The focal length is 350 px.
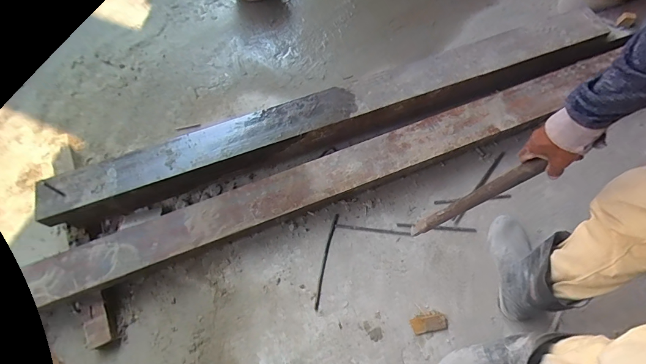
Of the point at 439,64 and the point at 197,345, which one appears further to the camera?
the point at 439,64

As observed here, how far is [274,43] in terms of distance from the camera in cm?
122.1

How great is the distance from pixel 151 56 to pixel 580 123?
124.5 centimetres

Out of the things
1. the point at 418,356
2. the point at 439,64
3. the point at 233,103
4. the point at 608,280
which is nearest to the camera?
the point at 608,280

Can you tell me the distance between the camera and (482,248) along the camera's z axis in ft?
3.066

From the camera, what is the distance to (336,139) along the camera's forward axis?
40.37 inches

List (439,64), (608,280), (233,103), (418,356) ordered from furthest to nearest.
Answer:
(233,103) > (439,64) > (418,356) > (608,280)

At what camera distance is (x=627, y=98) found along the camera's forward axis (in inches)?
16.51

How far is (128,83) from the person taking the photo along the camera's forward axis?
1.154m

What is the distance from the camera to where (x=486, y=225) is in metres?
0.990

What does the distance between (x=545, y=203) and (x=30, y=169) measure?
150.3cm

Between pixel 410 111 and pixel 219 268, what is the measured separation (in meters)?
0.698

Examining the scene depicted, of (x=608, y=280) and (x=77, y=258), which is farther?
(x=77, y=258)

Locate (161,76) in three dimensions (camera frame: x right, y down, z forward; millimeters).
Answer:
(-542, -354, 1168)

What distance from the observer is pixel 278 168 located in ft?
3.403

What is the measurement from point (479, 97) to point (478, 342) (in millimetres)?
670

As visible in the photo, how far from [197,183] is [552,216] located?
0.990m

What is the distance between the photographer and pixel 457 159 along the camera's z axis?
1.047 meters

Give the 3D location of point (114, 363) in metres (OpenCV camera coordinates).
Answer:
(-0.514, 0.448, 0.860)

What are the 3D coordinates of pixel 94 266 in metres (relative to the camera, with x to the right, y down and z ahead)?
(-0.561, 0.208, 0.855)

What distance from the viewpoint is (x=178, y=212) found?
905 mm

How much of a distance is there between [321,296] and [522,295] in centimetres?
46.9
